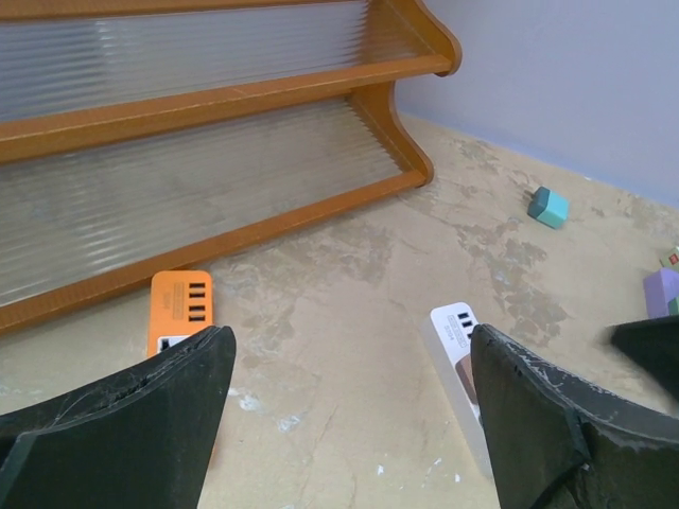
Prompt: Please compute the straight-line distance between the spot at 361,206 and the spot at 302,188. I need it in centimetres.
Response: 7.0 cm.

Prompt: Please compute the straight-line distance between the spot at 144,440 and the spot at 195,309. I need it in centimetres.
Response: 30.7 cm.

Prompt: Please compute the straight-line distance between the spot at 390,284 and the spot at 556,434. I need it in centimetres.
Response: 40.8 cm.

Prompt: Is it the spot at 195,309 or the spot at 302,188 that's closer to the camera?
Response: The spot at 195,309.

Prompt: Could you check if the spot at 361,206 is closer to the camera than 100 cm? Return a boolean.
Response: True

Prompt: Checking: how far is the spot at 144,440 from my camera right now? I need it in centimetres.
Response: 9.3 cm.

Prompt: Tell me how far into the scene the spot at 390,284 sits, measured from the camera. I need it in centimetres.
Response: 48.5 cm.

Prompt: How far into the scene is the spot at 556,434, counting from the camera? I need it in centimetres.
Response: 7.7 cm.

